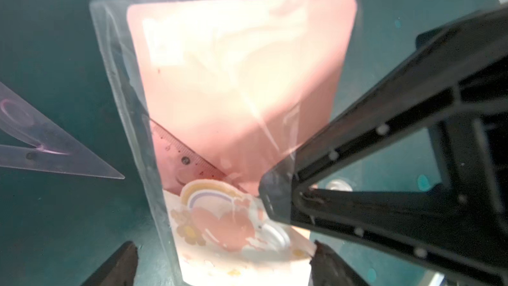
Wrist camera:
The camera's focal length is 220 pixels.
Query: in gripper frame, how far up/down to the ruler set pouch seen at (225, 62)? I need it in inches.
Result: 2.9 inches up.
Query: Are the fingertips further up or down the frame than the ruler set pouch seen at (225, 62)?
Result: Down.
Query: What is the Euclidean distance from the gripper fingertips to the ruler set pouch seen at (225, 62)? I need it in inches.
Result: 3.0 inches.
